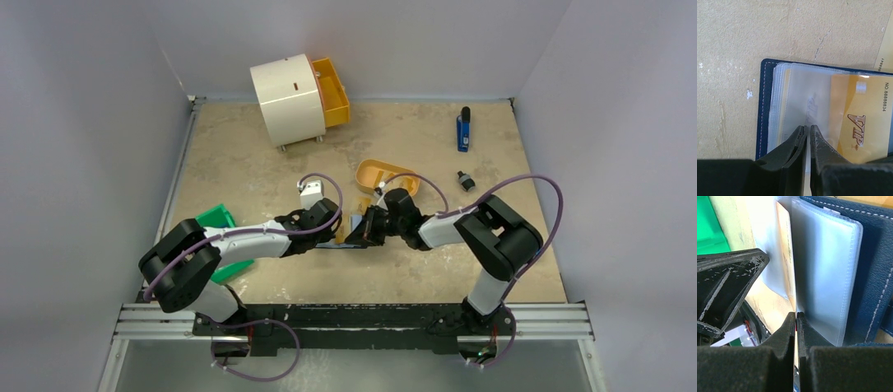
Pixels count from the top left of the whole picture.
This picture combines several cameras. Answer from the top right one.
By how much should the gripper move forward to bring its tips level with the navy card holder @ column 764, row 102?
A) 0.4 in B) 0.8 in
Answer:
B) 0.8 in
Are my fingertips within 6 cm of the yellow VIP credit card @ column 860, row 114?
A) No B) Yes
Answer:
B) Yes
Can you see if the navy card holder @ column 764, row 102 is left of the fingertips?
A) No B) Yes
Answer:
B) Yes
